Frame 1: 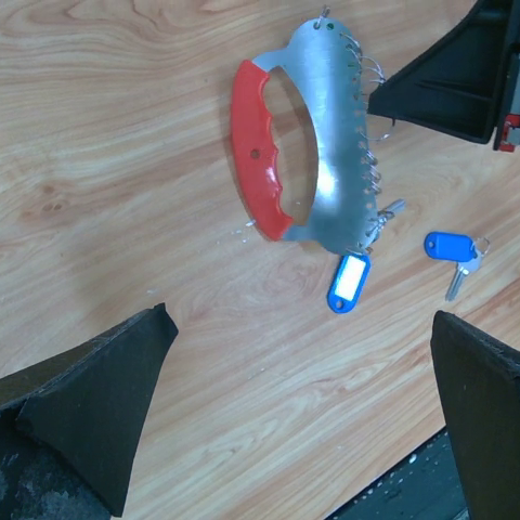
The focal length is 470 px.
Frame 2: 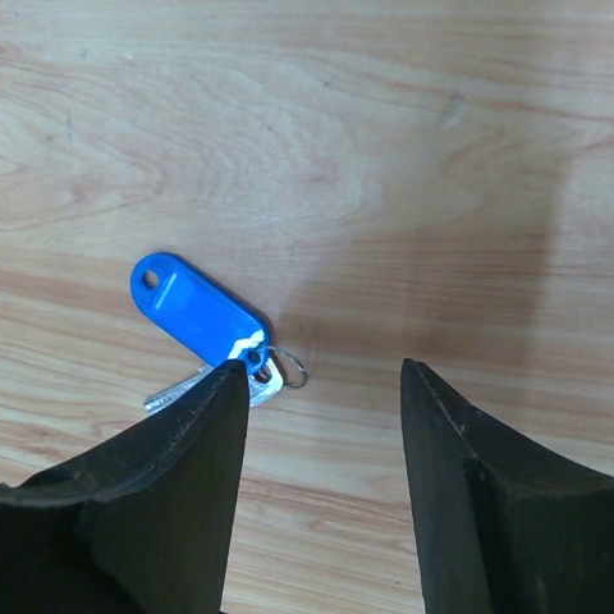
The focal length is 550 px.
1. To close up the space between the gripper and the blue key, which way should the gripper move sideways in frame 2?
Left.
